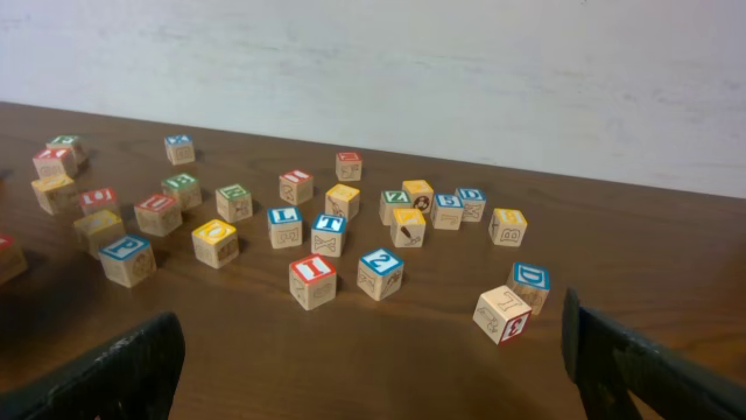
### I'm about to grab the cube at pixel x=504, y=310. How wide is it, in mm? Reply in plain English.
The real width of the cube at pixel x=504, y=310 is roughly 45 millimeters.

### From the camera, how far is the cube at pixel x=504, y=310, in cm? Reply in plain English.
Looking through the camera, the cube at pixel x=504, y=310 is about 29.7 centimeters away.

